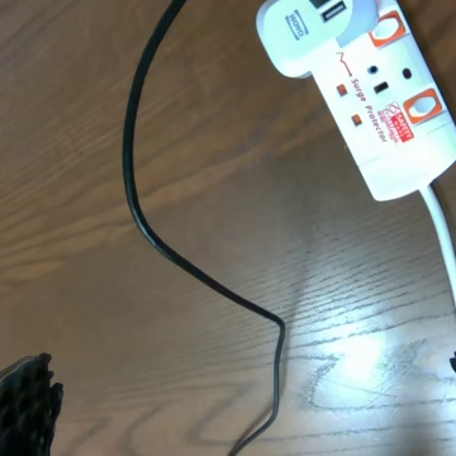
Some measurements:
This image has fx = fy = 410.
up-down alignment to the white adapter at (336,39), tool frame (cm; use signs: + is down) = -7
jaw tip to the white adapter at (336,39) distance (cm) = 21
